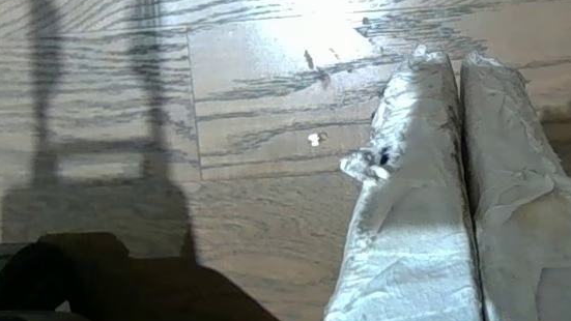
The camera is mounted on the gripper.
What's the z-distance of the spot at [238, 251] from the camera?

Around 59 centimeters.

Looking at this photo, what's the depth of the spot at [187, 199]?

It's about 59 centimeters away.

Judge whether the spot at [558, 114] lies more than 21 centimeters away from the camera. (Y/N)

Y.

Distance from the spot at [187, 199] to the spot at [236, 267]?

Around 7 centimeters, point to point.

